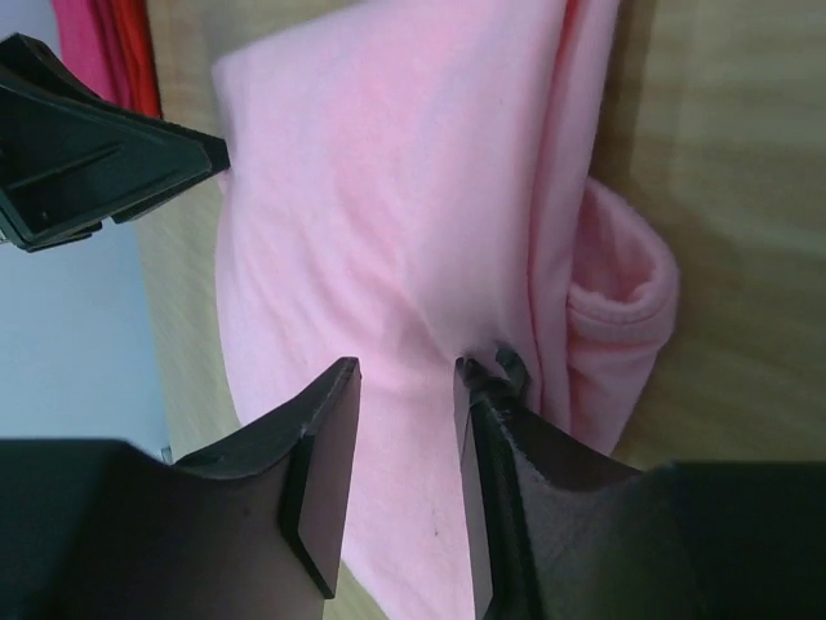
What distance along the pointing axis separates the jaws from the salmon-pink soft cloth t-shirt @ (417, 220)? Roughly 3.2 centimetres ahead of the tips.
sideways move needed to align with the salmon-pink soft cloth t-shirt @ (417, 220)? Around 0.3 centimetres to the right.
